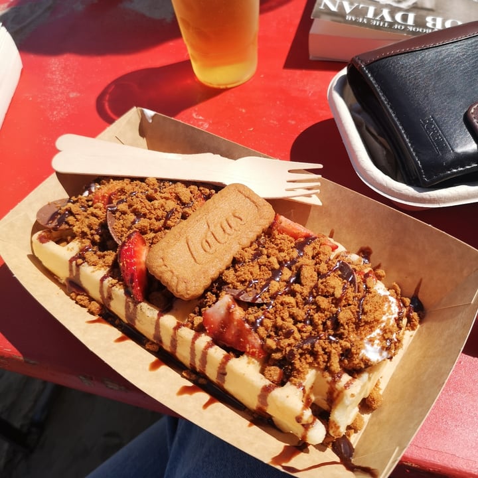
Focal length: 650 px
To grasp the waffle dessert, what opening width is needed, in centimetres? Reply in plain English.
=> I'd estimate 7.7cm.
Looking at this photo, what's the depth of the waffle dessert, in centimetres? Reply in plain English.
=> It's about 27.9cm away.
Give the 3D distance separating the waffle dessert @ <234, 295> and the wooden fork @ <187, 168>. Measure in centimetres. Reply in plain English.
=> Looks like 8.0cm.
